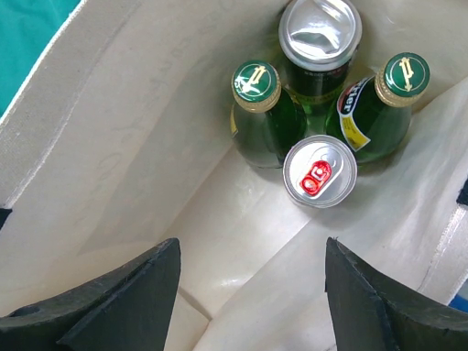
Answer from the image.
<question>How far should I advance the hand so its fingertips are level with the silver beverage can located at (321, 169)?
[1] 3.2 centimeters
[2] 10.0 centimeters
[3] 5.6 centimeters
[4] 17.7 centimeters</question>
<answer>2</answer>
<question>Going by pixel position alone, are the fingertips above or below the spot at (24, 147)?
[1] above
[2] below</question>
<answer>2</answer>
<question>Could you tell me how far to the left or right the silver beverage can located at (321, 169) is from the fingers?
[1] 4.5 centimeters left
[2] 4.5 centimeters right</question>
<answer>2</answer>
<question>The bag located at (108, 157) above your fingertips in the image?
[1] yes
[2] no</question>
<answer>1</answer>
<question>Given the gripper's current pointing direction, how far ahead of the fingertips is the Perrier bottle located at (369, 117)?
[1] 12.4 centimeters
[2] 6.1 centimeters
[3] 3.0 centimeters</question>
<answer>1</answer>
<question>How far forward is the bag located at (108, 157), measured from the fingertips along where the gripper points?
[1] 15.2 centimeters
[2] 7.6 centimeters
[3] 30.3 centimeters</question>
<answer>2</answer>
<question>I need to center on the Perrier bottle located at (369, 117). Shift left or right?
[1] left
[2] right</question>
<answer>2</answer>
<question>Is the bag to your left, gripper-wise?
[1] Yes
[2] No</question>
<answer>1</answer>
